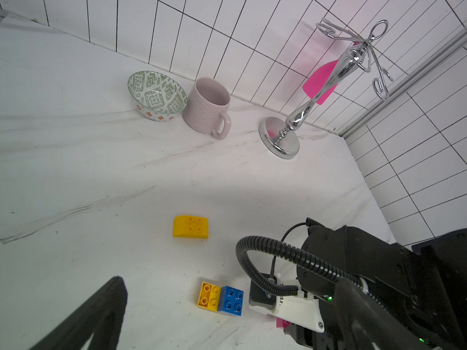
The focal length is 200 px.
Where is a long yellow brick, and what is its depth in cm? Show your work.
Position in the image: (191, 227)
Opposite edges: (173, 225), (208, 227)
Size in pixels = sqrt((208 - 173)^2 + (227 - 225)^2) = 35 px
Real size ≈ 6.0 cm
Depth = focal length * real size / size in pixels = 200 * 6.0 / 35 = 34.3 cm
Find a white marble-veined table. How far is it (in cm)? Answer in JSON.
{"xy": [63, 181], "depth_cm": 29.3}
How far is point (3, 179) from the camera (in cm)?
26.2
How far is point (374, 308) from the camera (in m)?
0.06
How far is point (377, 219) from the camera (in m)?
0.69
